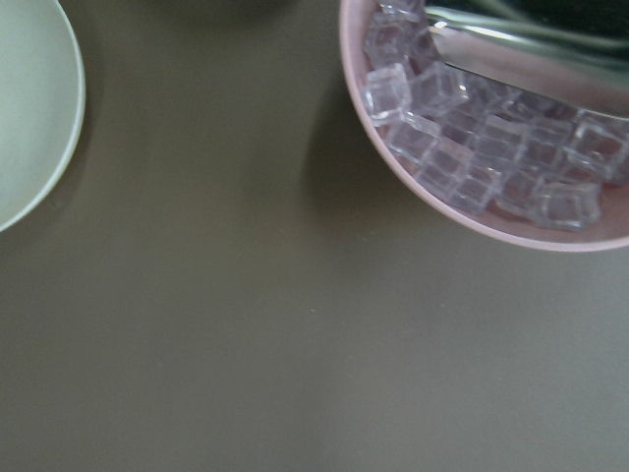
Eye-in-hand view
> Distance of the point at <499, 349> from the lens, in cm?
29.9 cm
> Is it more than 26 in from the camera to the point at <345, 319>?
Nope
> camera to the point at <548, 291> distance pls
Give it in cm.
29.9 cm
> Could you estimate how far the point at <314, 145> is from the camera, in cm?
30.8 cm
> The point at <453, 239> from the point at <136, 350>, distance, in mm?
227 mm
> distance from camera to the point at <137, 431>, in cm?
30.7 cm
